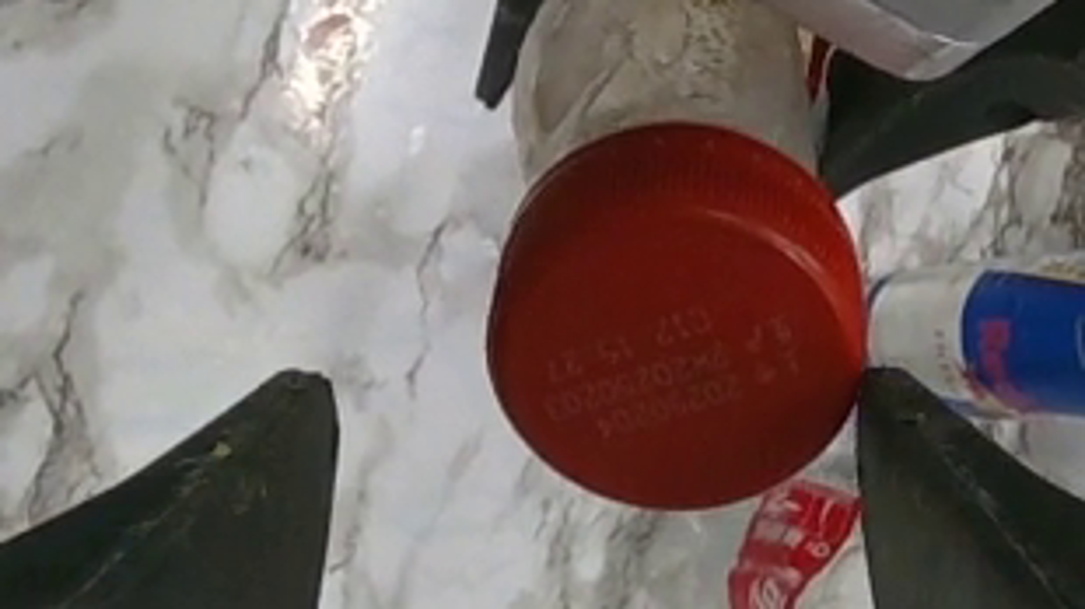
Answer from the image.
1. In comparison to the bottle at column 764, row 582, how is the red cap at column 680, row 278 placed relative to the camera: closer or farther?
Closer.
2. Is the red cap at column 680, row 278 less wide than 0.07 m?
Yes.
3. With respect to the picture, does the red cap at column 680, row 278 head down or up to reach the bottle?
Down.
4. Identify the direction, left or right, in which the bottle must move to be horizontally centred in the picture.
Left.
